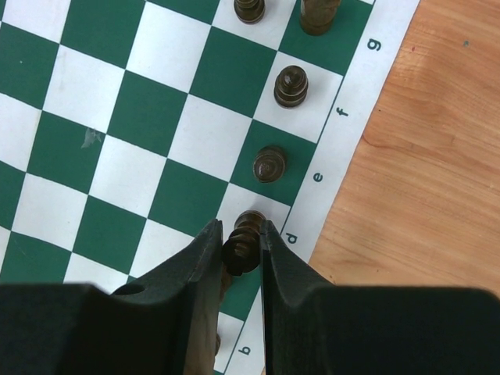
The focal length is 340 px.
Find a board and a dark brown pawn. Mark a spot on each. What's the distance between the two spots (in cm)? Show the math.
Board: at (105, 115), depth ≈ 18.5 cm
Dark brown pawn: at (291, 82), depth ≈ 13.7 cm
Offset across the image ≈ 9.8 cm
Depth offset = 18.5 - 13.7 = 4.8 cm
Straight-line distance = √(offset across the image² + depth offset²) = √(9.8² + 4.8²) = 10.9 cm
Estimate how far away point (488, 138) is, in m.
0.17
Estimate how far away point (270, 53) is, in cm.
17.4
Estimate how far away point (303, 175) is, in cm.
18.2
